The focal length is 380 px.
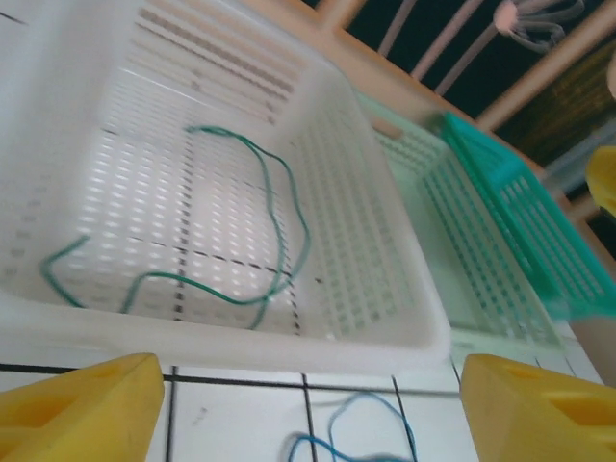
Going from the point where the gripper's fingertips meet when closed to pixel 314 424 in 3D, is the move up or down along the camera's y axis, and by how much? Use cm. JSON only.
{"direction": "down", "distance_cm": 10.3}

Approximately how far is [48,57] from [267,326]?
24.2cm

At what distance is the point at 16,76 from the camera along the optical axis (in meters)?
0.220

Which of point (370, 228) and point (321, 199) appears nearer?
point (370, 228)

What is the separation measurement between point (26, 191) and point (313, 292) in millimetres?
223

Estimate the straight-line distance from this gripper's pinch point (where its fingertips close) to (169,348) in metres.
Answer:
0.066

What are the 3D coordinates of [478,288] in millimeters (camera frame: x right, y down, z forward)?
(221, 71, 485)

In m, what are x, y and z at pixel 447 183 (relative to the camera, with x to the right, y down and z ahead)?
(0.212, -0.075, 0.571)

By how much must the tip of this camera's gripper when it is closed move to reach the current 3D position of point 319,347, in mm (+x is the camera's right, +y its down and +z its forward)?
(5, 19, 82)

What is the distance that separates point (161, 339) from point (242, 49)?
1.128ft

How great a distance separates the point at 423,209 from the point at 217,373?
1.415 feet

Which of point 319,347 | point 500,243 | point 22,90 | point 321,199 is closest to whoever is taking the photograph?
point 319,347

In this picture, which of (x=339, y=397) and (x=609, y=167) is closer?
(x=609, y=167)

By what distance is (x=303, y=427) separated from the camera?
0.265 metres

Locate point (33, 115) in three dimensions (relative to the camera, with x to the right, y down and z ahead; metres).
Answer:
(-0.179, -0.077, 0.247)

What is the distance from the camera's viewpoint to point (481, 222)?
0.508 m

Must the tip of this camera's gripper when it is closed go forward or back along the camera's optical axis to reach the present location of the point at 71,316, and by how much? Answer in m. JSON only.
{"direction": "forward", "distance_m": 0.029}

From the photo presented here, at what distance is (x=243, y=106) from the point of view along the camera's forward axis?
1.419 ft

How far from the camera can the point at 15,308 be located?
0.115 m

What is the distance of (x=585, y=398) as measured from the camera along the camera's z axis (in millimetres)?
71

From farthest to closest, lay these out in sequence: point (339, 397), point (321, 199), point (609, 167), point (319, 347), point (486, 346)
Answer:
point (321, 199), point (486, 346), point (339, 397), point (609, 167), point (319, 347)

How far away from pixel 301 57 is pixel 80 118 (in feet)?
0.741

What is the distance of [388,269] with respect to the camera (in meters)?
0.286

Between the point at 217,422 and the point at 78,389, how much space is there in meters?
0.183

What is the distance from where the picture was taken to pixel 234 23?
0.375 metres

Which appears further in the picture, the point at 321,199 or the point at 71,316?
the point at 321,199

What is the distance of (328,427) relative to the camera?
27.7 cm
